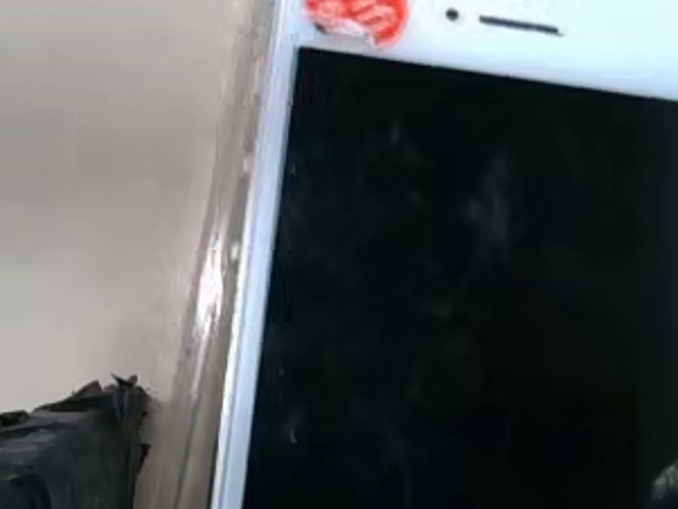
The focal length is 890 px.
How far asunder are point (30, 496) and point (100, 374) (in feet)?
0.114

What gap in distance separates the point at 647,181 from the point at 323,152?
0.118 feet

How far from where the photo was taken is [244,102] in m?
0.113

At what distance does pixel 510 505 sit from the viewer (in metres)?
0.088

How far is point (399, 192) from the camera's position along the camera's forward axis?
0.096 meters

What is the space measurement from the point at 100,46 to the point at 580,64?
0.189 ft

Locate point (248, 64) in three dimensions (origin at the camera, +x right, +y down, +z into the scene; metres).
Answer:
(-0.011, -0.024, 0.115)

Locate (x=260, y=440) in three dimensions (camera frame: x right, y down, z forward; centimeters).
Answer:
(-0.8, 1.8, 8.7)

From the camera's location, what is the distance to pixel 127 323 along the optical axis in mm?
106

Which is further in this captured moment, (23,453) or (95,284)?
(95,284)

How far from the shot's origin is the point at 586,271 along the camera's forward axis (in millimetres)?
96

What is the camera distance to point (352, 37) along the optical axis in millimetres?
100

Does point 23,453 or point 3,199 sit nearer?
point 23,453

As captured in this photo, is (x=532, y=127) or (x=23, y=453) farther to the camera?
(x=532, y=127)

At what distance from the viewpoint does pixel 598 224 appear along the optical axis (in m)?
0.098

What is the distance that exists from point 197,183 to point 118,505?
4.1cm

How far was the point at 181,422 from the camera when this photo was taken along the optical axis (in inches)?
4.01

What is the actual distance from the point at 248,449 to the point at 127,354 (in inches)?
1.01

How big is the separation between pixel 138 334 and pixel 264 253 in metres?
0.023

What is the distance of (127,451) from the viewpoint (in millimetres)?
94

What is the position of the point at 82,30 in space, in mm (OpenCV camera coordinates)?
(-31, -27, 113)
